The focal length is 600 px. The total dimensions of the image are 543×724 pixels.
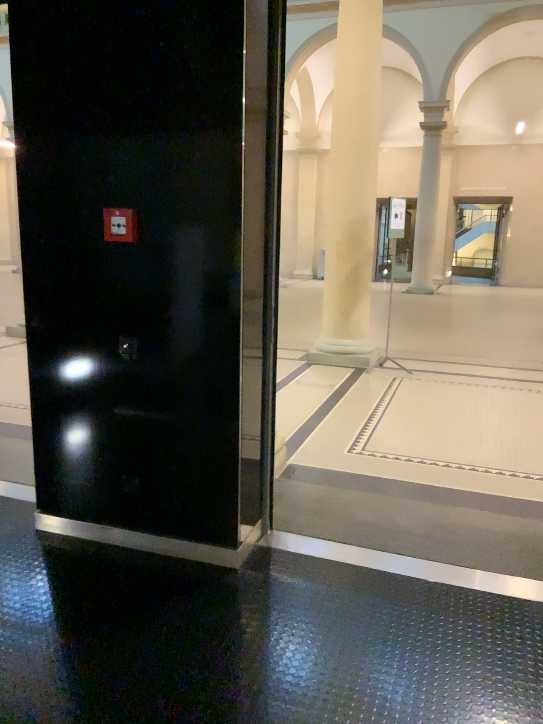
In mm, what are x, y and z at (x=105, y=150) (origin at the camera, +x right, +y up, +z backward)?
(-679, 836, -2473)

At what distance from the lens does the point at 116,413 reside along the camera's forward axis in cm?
269

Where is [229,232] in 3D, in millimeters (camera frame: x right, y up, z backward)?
(-162, 479, -2367)

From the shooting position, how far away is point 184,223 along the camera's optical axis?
2.42 m

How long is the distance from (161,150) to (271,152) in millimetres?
481

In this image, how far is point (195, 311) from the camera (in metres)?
2.50

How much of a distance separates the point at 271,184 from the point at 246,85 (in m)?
0.46

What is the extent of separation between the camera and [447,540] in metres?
2.90

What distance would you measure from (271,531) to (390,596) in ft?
2.30

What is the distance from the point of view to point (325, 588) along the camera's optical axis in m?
2.50

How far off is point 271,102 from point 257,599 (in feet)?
6.67

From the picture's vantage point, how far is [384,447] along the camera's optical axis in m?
4.14

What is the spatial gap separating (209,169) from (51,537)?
1.82 m

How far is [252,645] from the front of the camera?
7.13ft

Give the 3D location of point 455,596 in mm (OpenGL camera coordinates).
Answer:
(750, -984, -2447)

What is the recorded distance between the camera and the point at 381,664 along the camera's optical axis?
2088mm

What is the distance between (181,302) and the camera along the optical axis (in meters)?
2.50

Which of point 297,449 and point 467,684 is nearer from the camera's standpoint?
point 467,684

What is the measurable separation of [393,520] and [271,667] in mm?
1220
